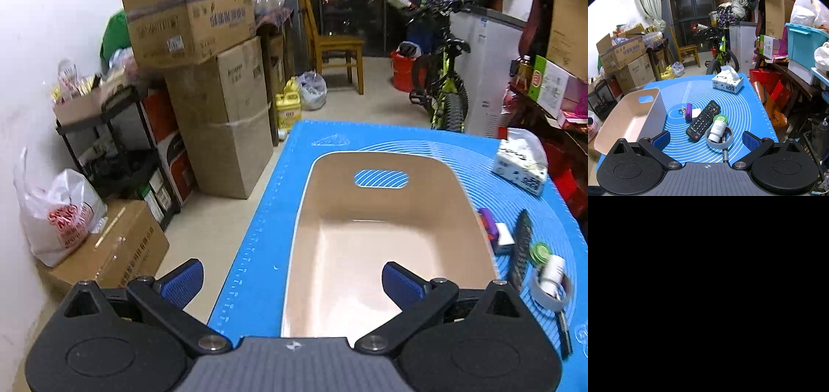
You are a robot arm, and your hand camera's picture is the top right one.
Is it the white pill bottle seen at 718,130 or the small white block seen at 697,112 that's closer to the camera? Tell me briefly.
The white pill bottle.
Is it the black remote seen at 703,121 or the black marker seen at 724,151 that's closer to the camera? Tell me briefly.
The black marker.
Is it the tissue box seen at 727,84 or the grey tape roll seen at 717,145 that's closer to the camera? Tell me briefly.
The grey tape roll.
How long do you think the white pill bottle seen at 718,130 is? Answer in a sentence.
It measures roughly 63 millimeters.
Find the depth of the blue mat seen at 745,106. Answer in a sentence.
It's 440 millimeters away.
